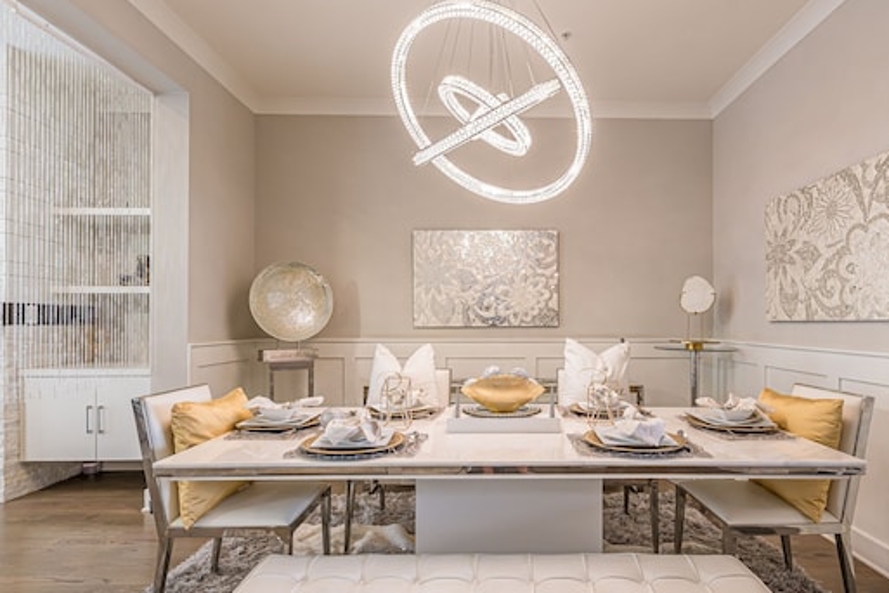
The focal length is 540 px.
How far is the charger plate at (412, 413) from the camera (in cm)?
230.7
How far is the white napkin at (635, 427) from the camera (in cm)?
167.0
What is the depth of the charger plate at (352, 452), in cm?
163.0
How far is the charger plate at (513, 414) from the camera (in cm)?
222.1
